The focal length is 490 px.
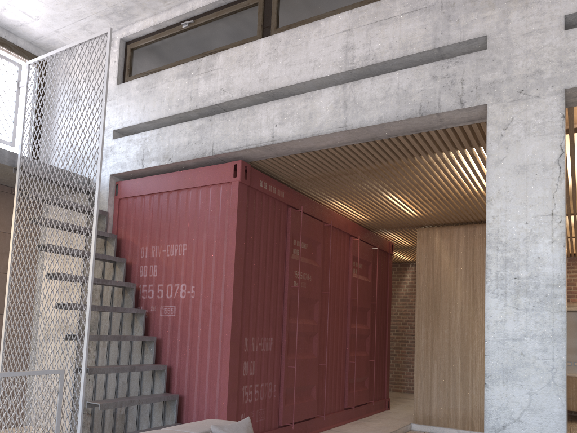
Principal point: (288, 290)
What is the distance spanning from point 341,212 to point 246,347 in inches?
121

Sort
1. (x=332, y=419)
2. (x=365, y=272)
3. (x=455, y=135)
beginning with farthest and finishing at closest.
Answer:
(x=365, y=272), (x=332, y=419), (x=455, y=135)

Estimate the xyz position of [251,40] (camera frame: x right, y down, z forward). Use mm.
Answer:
(-386, -2623, 5172)

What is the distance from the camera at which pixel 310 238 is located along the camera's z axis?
6434mm

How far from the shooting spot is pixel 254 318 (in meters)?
5.40

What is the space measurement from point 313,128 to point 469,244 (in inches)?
157

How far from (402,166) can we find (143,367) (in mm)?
3418

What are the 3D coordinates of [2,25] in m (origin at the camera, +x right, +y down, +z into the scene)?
(-3.60, -3.34, 6.21)

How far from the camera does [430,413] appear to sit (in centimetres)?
762

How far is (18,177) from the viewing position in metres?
5.25

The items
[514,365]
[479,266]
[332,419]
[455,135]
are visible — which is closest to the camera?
[514,365]

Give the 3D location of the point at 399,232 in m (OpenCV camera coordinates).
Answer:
(1.96, -1.03, 8.75)

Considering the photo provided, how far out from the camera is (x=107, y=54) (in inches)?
184

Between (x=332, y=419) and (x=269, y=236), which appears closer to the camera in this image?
(x=269, y=236)

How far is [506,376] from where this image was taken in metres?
3.57

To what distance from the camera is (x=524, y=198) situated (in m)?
3.62

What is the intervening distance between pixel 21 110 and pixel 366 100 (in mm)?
4766

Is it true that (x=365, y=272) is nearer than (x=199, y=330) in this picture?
No

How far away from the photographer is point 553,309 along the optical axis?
136 inches

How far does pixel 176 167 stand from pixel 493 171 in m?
3.46

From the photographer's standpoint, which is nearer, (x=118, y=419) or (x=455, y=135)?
(x=455, y=135)

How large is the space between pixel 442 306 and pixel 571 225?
233 centimetres

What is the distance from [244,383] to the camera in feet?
17.1
